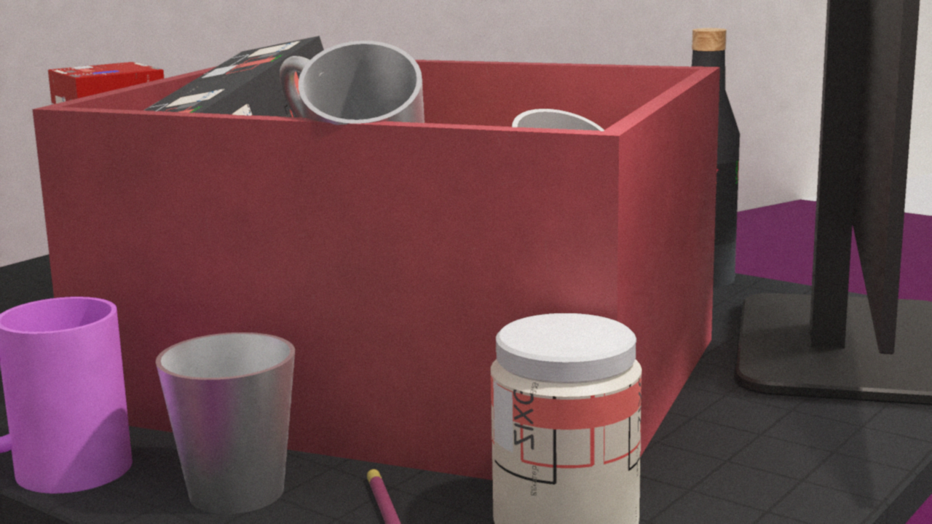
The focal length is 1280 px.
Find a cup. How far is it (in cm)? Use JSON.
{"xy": [230, 417], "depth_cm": 73.1}
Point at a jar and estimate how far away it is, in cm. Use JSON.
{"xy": [566, 421], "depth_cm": 67.1}
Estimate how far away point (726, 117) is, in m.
1.136
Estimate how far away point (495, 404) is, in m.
0.699
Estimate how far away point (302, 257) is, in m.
0.800
